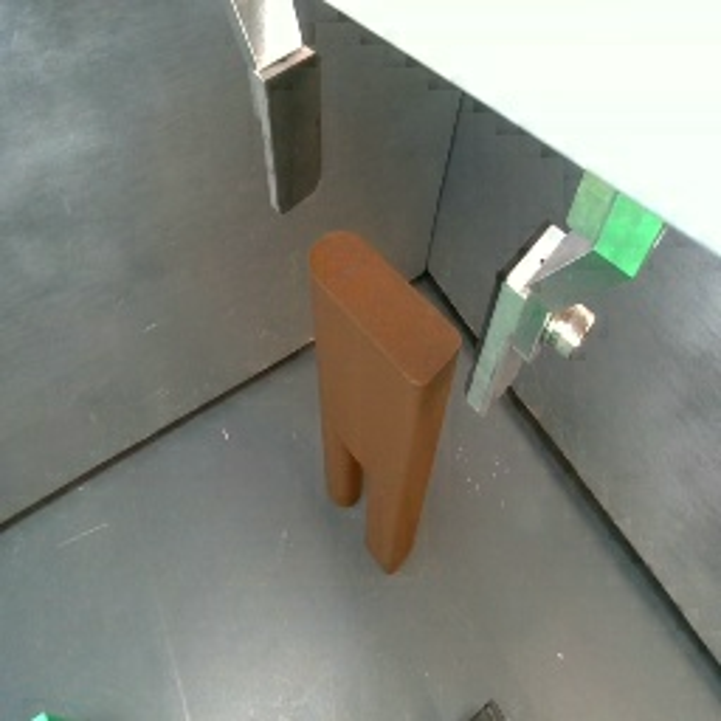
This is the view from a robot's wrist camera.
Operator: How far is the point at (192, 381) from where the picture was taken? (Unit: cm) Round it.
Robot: 30 centimeters
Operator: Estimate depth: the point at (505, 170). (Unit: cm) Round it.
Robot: 33 centimeters
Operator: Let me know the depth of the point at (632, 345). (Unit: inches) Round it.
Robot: 11 inches
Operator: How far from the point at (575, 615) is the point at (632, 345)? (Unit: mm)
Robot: 127 millimeters
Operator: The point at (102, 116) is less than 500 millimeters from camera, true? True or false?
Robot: true
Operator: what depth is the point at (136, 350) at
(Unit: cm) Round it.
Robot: 29 centimeters
